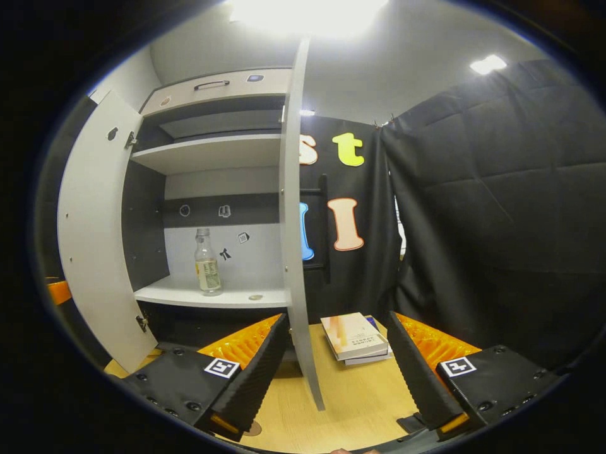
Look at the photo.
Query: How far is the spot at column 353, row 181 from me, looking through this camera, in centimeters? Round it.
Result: Looks like 109 cm.
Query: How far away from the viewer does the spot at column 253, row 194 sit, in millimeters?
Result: It's about 740 mm away.
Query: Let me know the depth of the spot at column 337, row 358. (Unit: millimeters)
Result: Roughly 495 mm.
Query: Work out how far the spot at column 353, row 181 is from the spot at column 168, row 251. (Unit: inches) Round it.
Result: ~41 in
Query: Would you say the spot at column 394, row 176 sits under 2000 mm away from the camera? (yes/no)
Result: yes
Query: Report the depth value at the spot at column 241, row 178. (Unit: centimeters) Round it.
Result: That's 73 cm.
